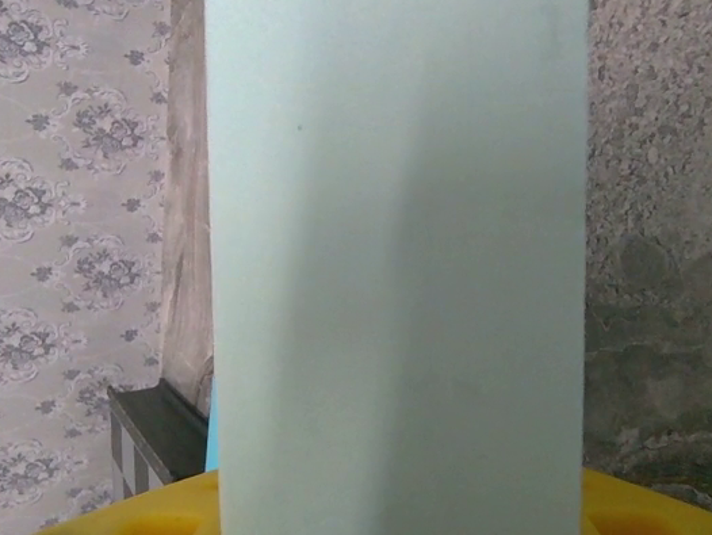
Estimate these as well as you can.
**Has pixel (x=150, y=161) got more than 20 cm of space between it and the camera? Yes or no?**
yes

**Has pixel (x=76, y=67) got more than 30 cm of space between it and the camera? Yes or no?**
yes

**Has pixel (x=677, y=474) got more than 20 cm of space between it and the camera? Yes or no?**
no

